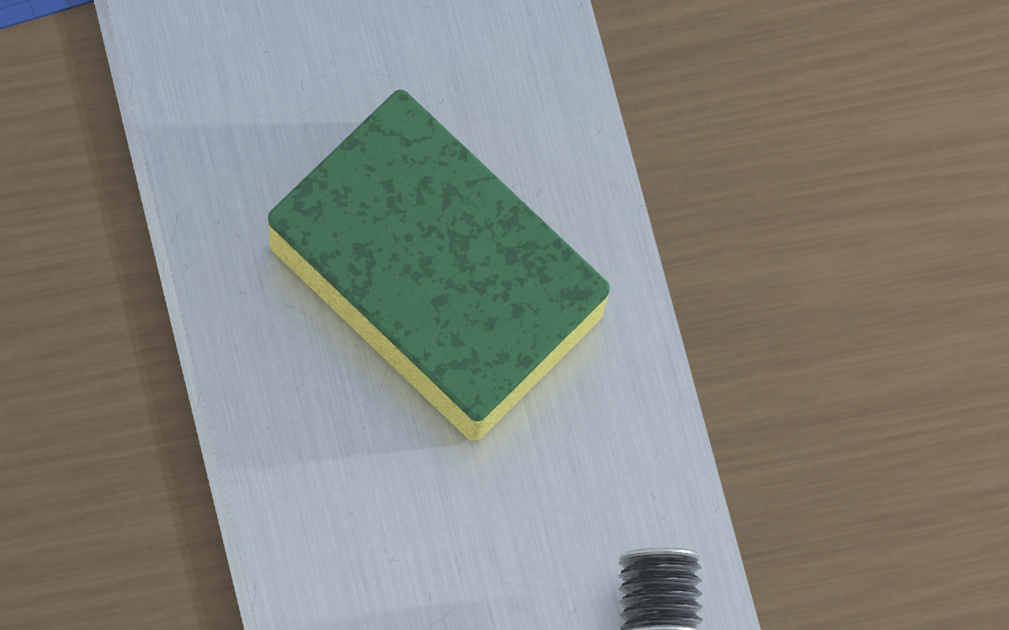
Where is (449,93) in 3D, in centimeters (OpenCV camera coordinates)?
(-1.8, -7.2, 125.7)

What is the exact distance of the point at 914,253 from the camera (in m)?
1.508

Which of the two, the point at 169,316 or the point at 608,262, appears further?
the point at 169,316

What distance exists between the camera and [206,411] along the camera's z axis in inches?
48.32

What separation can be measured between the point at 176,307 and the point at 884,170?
281 millimetres

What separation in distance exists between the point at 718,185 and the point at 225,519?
0.233m

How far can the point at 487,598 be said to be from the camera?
1216 mm

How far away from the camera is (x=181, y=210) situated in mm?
1243

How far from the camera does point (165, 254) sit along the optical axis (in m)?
1.487

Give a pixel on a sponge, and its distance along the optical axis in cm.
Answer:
[437,264], 120.5 cm

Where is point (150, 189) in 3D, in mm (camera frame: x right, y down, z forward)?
(-136, -48, 1493)

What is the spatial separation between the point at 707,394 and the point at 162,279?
214 mm

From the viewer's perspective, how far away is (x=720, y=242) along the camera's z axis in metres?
1.506

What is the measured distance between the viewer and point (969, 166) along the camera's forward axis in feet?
4.979

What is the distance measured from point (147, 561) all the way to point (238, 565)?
36mm

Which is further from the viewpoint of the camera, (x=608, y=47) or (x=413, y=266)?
(x=608, y=47)

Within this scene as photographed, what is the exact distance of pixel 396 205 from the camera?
1.209 meters
